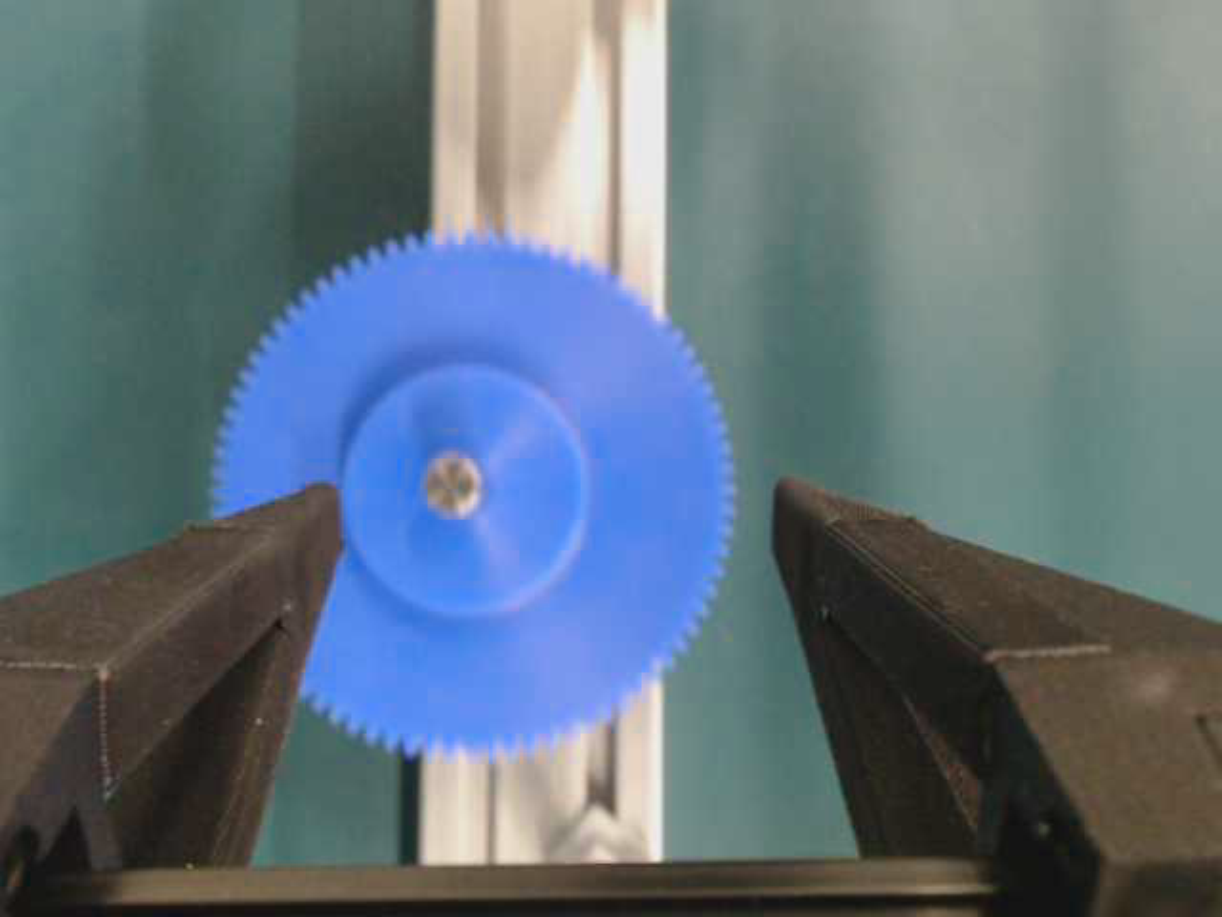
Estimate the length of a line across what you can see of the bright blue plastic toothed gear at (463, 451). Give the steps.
Real span: about 12.3 cm
Opposite edges: (366, 257), (598, 720)
Span in pixels = sqrt((598 - 366)^2 + (720 - 257)^2) = 518 px
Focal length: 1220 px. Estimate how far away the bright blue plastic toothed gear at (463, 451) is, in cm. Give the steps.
Depth = focal length * real span / span in pixels = 1220 * 12.3 / 518 = 29.0 cm
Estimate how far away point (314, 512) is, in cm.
15.2
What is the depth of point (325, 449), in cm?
28.6
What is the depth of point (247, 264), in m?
0.350
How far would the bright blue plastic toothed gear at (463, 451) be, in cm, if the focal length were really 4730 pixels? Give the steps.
Depth = focal length * real span / span in pixels = 4730 * 12.3 / 518 = 112.3 cm
